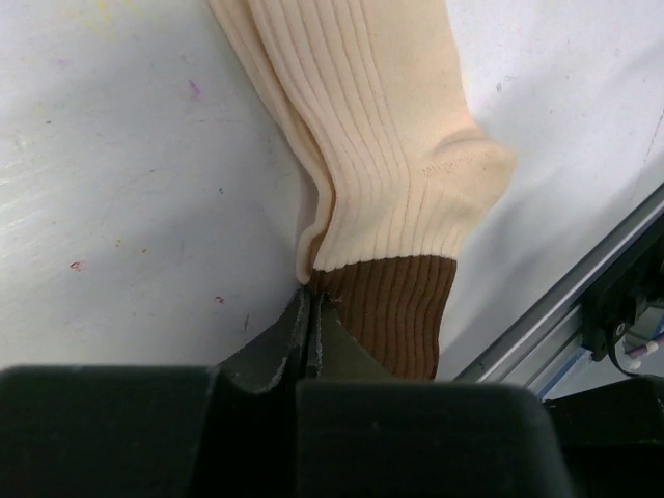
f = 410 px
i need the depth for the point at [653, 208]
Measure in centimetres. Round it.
Looks like 31 cm.
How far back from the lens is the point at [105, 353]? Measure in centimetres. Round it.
Somewhere near 12 cm.
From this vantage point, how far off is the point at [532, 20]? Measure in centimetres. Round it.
That's 18 cm.
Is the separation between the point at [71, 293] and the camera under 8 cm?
no
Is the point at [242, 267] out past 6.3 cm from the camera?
yes
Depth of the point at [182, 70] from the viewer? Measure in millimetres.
Close to 110 mm.
